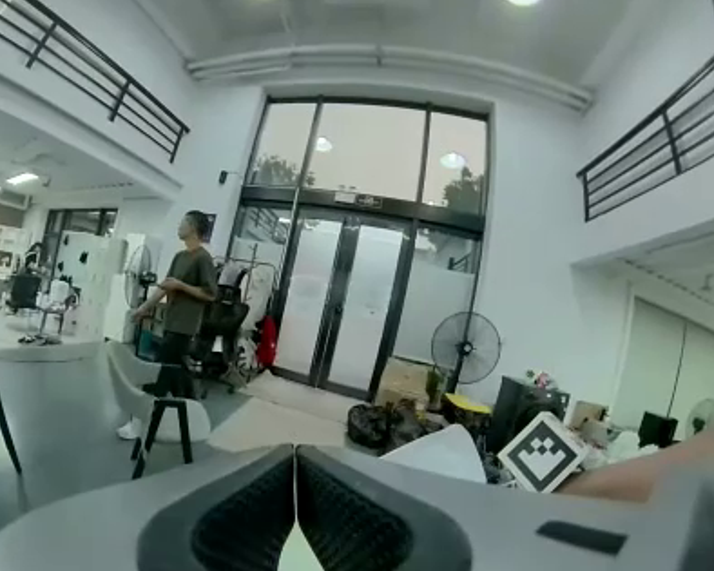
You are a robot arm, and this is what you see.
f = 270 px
1. How far would I have to move to get from point (58, 240) to point (410, 124) in a straight line? Use m.
7.20 m.
2. How far back from the lens is point (434, 160)? Use m.
3.84 m.
3. So how far away from us is point (58, 240) in this picture? Use m.
3.70 m.
